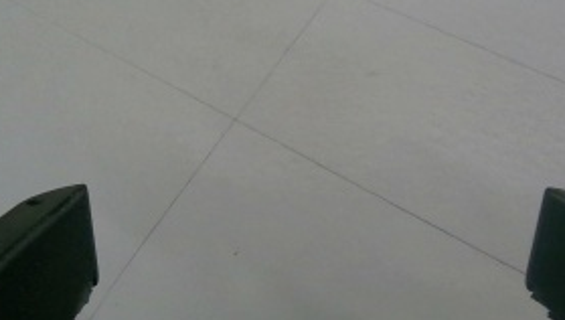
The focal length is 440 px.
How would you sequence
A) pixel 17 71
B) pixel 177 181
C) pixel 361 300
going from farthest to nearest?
pixel 17 71, pixel 177 181, pixel 361 300

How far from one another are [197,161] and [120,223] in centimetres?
4.1

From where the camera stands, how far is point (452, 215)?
17.7cm

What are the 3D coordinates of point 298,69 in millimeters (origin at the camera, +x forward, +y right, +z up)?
(208, 7, 42)

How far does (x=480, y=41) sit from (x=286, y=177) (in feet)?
0.38

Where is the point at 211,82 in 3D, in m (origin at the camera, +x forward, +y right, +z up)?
(0.206, -0.033, 0.036)

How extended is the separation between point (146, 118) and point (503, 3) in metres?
0.18

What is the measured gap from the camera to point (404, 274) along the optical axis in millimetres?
168

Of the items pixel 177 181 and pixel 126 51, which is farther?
pixel 126 51

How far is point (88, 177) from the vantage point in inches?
7.32

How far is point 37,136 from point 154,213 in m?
0.07

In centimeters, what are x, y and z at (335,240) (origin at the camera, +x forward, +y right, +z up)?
(17.3, 2.1, -3.2)

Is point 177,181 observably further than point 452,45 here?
No

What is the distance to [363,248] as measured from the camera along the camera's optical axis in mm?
172

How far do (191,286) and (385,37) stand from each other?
14.6 centimetres

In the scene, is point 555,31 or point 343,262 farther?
point 555,31

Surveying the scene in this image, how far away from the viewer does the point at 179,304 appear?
16.3 centimetres

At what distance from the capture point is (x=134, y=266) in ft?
0.56

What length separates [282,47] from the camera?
0.21 metres

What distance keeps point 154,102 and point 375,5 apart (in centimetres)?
11.9

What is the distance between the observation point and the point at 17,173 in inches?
7.34

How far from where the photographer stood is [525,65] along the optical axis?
8.20 inches

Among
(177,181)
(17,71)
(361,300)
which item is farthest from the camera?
(17,71)
